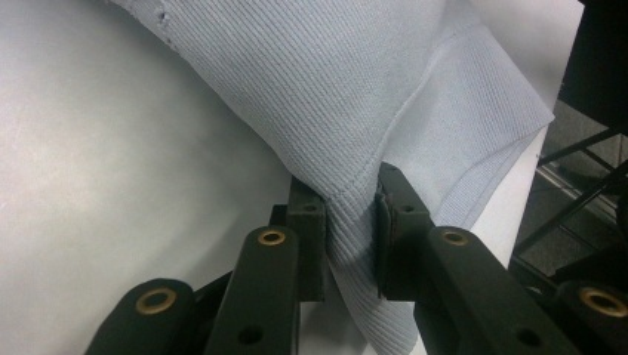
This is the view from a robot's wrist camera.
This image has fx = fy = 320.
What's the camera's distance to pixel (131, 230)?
Around 4.2 in
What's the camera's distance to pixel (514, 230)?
Around 6.0 in
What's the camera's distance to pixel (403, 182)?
Around 3.7 in
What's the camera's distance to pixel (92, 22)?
Around 5.5 in
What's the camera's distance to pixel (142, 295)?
Around 2.2 in
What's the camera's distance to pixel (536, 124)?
Around 6.5 in
